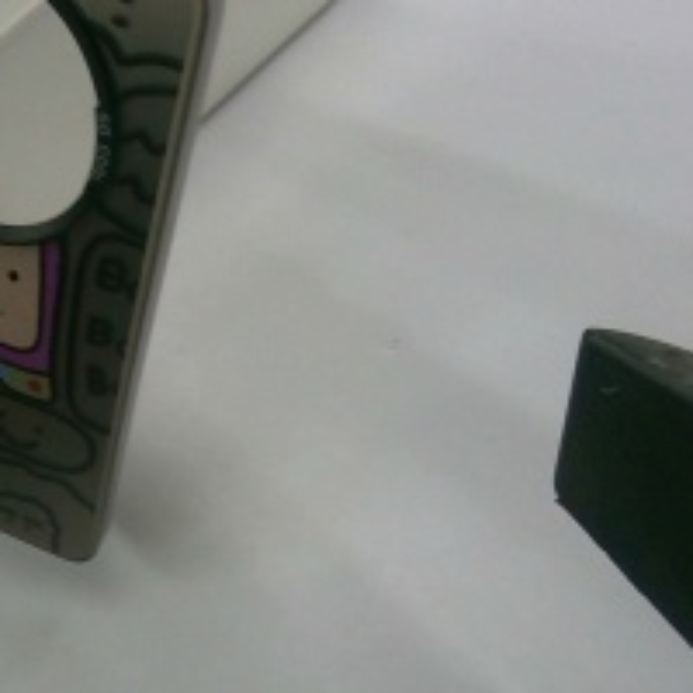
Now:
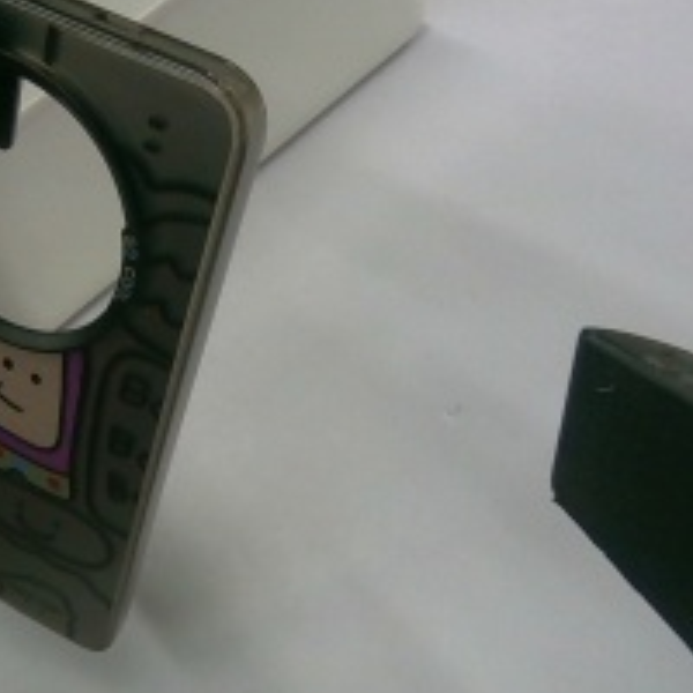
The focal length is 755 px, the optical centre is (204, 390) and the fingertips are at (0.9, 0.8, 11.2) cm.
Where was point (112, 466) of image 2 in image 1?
[92, 358]
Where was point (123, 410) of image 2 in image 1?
[100, 297]
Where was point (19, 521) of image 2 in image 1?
[0, 433]
